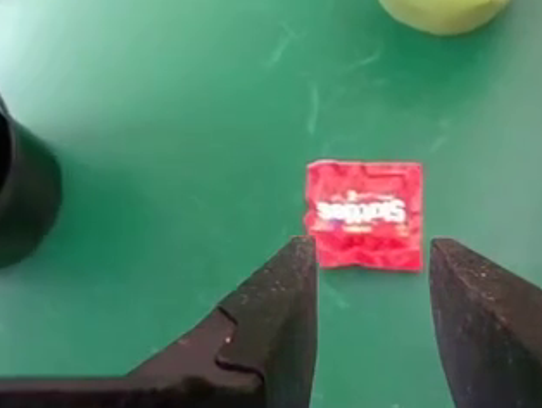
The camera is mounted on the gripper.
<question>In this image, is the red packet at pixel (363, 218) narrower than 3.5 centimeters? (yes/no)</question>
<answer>no</answer>
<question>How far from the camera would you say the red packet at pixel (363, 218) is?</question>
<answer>About 375 millimeters.</answer>
